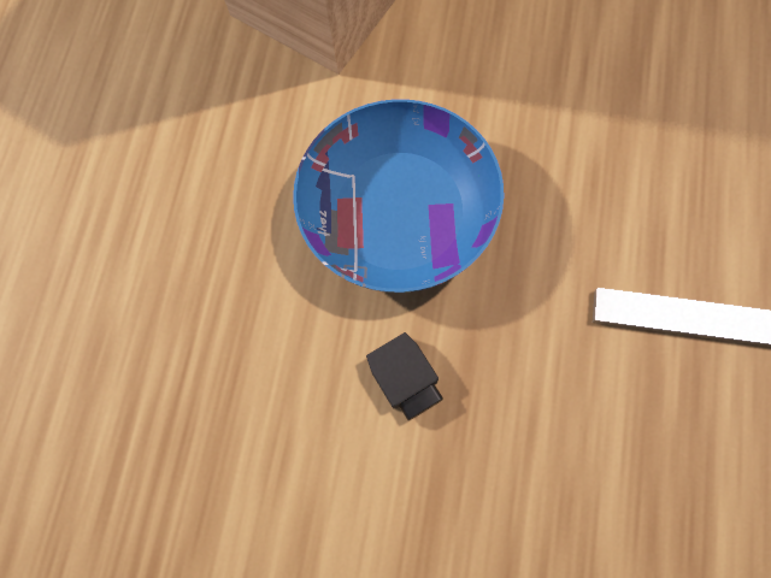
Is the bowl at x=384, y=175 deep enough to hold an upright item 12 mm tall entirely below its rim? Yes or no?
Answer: Yes.
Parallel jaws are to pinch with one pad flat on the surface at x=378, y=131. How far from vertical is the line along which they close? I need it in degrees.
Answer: 47°.
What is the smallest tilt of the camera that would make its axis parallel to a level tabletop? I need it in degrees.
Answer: 73°.
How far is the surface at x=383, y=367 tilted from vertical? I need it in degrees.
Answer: 89°.
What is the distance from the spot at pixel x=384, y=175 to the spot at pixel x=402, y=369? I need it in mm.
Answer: 83 mm.
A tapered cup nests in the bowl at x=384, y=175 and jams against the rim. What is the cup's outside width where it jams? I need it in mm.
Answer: 79 mm.
